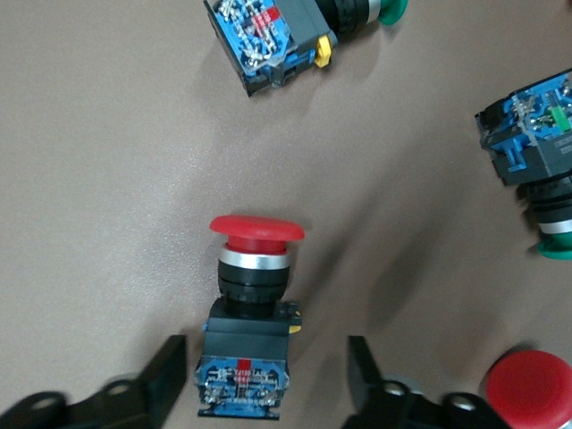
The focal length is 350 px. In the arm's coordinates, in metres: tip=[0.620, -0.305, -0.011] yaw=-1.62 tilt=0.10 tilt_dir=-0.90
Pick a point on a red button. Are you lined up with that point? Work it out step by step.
Red button: at (250, 330)
Spot straight below the gripper: (267, 349)
Offset right in the picture ≈ -0.006 m
Offset up in the picture ≈ 0.021 m
Picture right, in the arm's axes = (cos(yaw), sin(yaw)) = (cos(-1.62), sin(-1.62)) = (-0.049, -0.999)
Picture up, in the arm's axes = (-sin(yaw), cos(yaw)) = (0.999, -0.049)
Move = offset right × picture right + offset up × picture up = -0.006 × (-0.049, -0.999) + 0.021 × (0.999, -0.049) = (0.021, 0.005) m
Goal = tip + move = (0.620, -0.305) + (0.021, 0.005) = (0.641, -0.300) m
Length of the move = √(0.021² + 0.005²) = 0.022 m
Lined up (within 0.02 m)? 0.022 ≥ 0.02, so no
